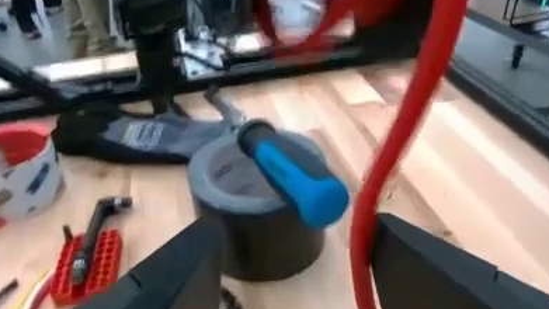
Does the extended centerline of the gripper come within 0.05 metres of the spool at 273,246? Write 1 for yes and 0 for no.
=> 0
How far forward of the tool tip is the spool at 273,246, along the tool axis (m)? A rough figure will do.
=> 0.19 metres
